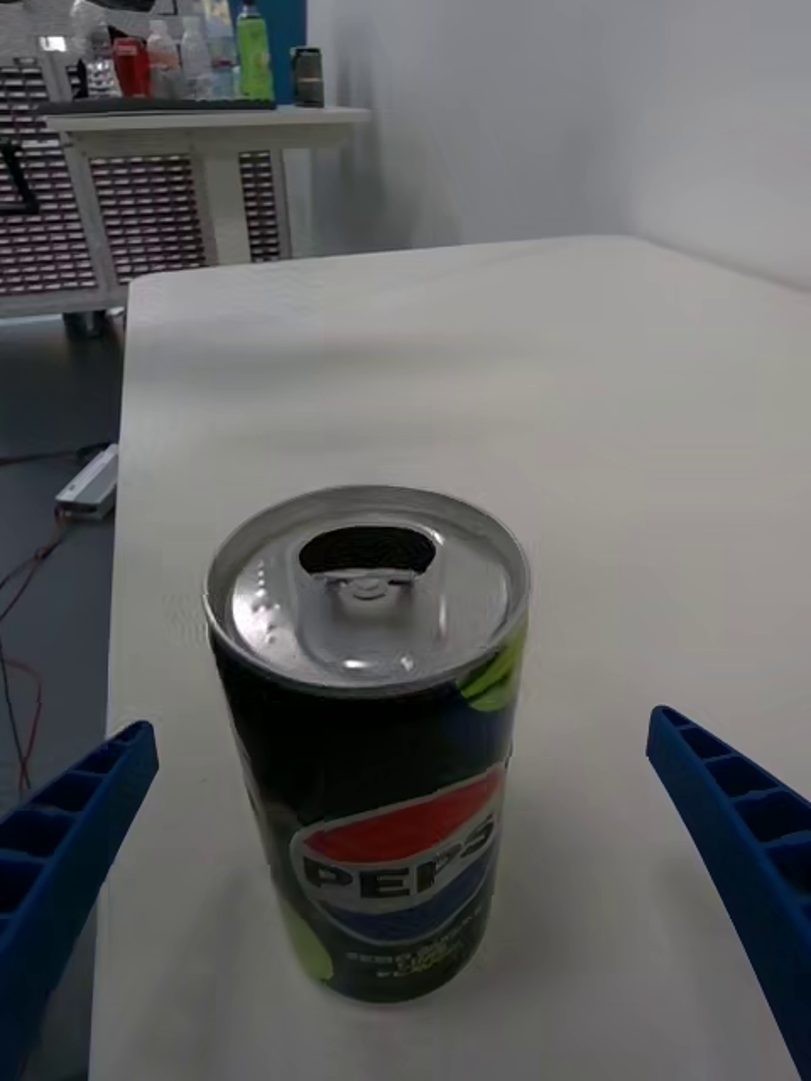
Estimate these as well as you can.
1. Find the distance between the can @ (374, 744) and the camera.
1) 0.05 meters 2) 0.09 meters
2
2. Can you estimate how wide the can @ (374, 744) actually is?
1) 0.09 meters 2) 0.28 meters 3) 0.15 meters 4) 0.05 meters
4
